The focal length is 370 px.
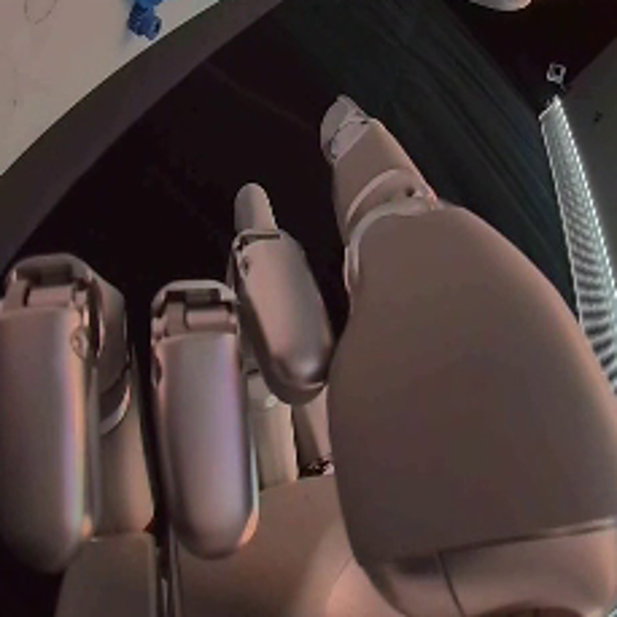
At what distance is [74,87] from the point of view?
0.704 ft

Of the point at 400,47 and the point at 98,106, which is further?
the point at 400,47

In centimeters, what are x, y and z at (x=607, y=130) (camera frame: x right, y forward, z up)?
(202.5, 179.5, 93.8)

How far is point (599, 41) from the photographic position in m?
1.959

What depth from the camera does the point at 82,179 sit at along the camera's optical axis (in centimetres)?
31.4

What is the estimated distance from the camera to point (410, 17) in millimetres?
1481

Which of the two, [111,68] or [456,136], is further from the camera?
[456,136]

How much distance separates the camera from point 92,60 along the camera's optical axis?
216 millimetres

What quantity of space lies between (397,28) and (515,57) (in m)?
1.580

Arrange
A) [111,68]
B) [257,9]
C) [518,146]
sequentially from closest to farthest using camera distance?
[111,68] < [257,9] < [518,146]

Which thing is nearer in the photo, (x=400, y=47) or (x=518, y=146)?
(x=400, y=47)

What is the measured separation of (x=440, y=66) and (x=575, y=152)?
1372mm

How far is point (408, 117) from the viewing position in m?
1.171

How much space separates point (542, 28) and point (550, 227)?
54.02 inches

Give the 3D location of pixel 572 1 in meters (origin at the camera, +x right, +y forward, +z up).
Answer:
(1.952, 1.832, 1.829)

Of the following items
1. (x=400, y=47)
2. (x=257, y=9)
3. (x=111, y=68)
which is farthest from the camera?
(x=400, y=47)

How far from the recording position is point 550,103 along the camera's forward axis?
7.726ft

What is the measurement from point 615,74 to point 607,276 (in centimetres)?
140.4

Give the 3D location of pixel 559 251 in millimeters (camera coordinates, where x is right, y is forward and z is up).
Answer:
(1466, 1791, 241)

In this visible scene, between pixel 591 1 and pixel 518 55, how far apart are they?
2.415ft

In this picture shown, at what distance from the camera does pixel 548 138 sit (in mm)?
2294

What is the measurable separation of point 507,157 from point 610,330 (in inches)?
37.23

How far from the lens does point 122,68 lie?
27.7 cm
